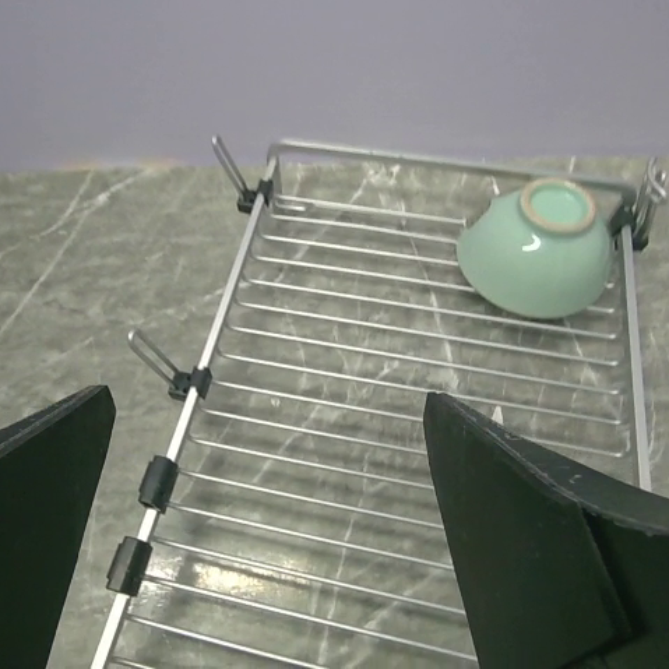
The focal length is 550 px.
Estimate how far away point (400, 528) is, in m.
0.393
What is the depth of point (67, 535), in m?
0.122
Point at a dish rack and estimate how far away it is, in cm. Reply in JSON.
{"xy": [298, 546], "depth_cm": 39.0}
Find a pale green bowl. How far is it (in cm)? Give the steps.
Pixel: (537, 256)
Edge pixels: (510, 194), (564, 317)
Size in the image = √((564 - 510)² + (317 - 194)²) = 134 px
True size ≈ 10.1 cm
Depth = focal length × true size / size in the image = 550 × 10.1 / 134 = 41.5 cm
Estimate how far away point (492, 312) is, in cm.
47.6
